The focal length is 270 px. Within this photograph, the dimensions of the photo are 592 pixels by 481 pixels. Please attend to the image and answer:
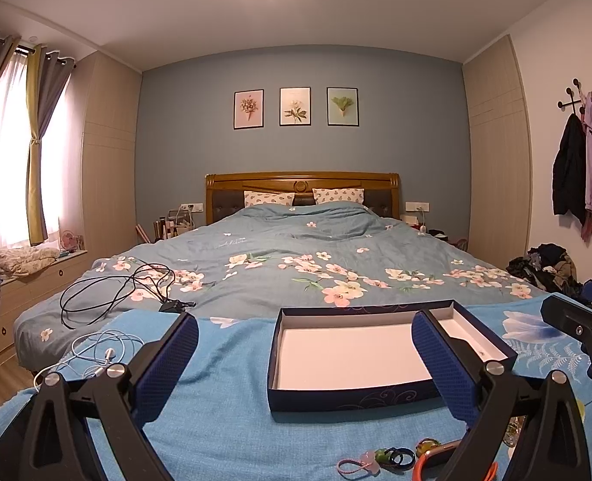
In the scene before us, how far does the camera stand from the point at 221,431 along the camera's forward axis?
0.633 feet

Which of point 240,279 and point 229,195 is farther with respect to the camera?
point 229,195

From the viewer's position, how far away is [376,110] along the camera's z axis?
2240mm

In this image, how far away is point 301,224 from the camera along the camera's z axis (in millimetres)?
1837

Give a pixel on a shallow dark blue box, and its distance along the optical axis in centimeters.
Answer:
(357, 399), 22.0 centimeters

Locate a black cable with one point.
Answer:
(128, 284)

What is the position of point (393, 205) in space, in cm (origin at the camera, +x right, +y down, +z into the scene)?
(88.5, -32.3, 230.0)

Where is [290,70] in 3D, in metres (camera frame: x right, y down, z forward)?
(-0.070, -1.658, 2.218)

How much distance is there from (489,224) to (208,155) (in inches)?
109.82

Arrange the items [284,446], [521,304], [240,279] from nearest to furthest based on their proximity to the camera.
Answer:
[284,446] → [521,304] → [240,279]

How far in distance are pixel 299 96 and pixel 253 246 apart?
1.832 metres

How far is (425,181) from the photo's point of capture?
2.330m

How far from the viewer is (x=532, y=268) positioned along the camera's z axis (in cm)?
117.6

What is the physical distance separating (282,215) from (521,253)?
6.492 feet

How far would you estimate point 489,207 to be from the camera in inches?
78.69

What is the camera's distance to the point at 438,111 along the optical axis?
218.2 cm

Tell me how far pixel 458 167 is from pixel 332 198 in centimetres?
140.6

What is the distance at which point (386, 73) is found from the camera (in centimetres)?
215.4

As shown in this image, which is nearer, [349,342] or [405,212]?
[349,342]
